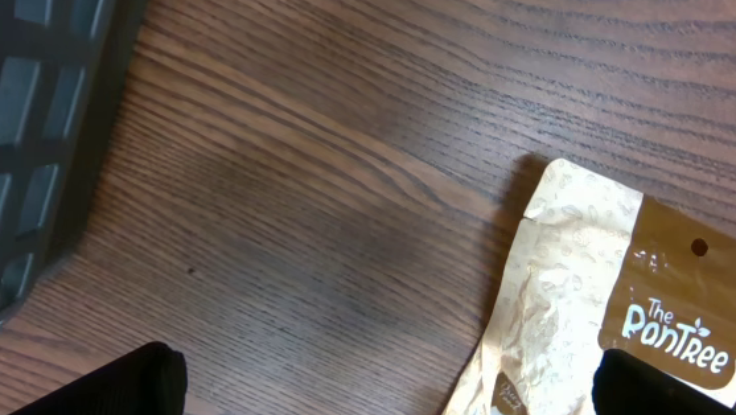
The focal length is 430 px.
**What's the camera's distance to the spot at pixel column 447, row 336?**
214mm

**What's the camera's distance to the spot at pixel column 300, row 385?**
225mm

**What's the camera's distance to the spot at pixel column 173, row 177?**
210mm

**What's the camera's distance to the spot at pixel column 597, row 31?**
184mm

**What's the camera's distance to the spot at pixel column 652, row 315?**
169mm

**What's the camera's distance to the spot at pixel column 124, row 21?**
189mm

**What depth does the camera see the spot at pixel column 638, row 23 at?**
182mm

